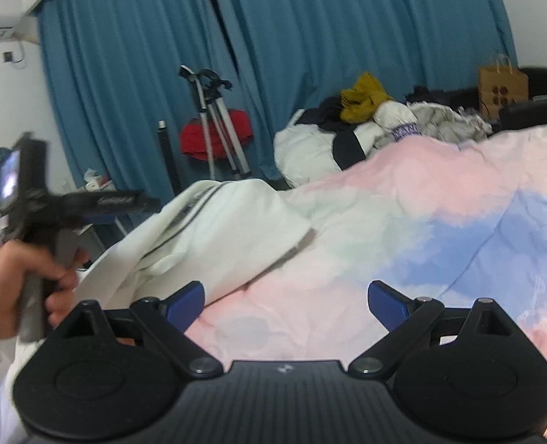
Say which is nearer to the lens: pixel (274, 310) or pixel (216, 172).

pixel (274, 310)

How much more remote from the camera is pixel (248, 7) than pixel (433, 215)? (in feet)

2.8 ft

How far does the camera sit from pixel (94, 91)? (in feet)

4.8 ft

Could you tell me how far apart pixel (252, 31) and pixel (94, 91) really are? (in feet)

3.7 ft

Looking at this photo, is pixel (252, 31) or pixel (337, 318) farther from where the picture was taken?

pixel (252, 31)

